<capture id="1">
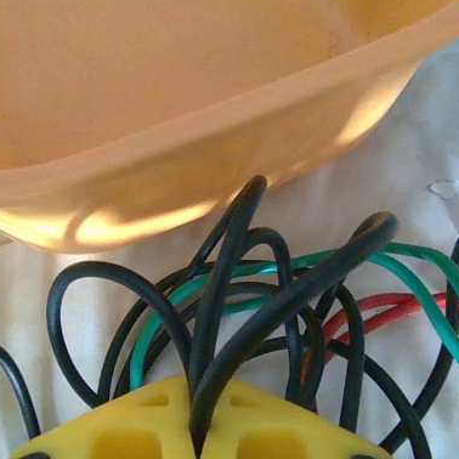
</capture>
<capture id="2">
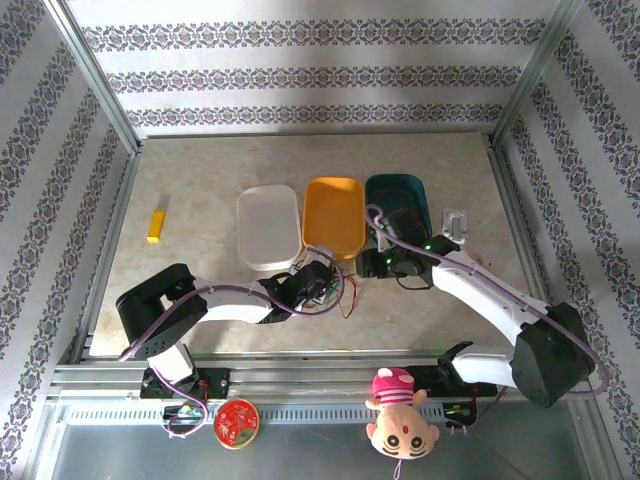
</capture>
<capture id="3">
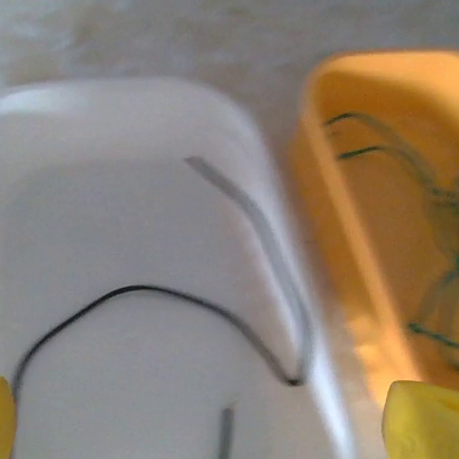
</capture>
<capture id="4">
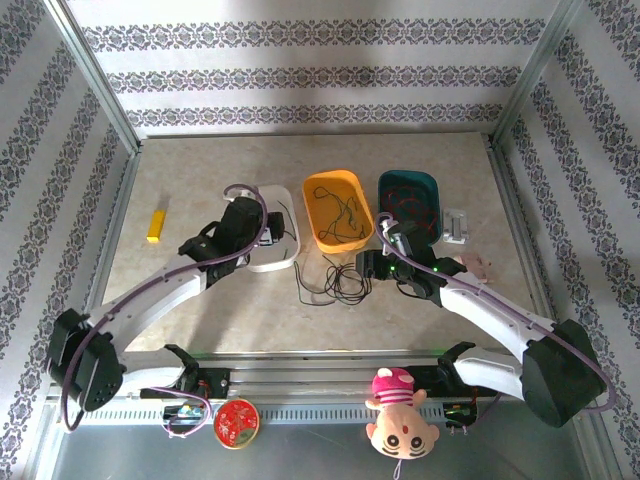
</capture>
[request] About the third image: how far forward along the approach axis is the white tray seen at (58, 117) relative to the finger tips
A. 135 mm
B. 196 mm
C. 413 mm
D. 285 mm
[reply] B. 196 mm
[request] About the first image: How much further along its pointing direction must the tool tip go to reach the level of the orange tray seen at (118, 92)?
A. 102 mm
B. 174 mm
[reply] A. 102 mm
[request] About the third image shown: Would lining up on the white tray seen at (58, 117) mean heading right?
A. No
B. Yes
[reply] A. No
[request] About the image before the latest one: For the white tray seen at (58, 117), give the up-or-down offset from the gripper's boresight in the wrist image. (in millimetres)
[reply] up 12 mm
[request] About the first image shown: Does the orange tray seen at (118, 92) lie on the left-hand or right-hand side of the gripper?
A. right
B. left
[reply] B. left
